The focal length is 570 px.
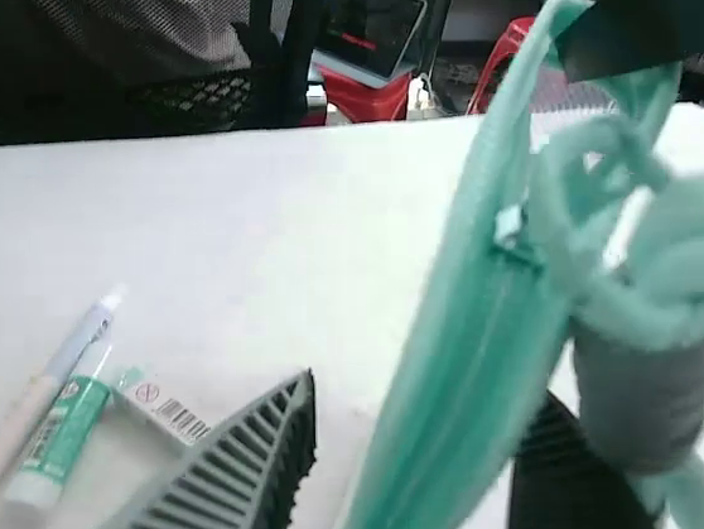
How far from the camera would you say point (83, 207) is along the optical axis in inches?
14.32

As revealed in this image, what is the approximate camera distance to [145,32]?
644 millimetres

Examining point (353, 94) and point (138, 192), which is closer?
point (138, 192)

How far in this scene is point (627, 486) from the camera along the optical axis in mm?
85

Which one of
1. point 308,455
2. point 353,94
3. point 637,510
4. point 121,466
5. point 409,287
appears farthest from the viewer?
point 353,94

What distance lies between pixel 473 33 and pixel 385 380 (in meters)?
2.609

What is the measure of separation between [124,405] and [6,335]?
78 millimetres

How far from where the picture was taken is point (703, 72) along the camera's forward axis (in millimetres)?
1717

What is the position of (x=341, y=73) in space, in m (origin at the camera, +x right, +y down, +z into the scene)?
(-0.024, -0.419, 1.263)

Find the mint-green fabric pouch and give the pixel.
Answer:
(467, 350)

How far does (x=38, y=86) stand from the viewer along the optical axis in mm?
634

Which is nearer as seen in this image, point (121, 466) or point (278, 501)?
point (278, 501)

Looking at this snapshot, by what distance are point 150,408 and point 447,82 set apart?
96.32 inches

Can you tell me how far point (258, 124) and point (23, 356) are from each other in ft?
1.774

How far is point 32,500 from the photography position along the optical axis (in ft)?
0.707

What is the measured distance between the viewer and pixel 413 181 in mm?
446

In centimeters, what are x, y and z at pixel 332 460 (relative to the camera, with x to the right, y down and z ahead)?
(-0.9, 9.1, 26.3)

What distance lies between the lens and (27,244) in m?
0.333
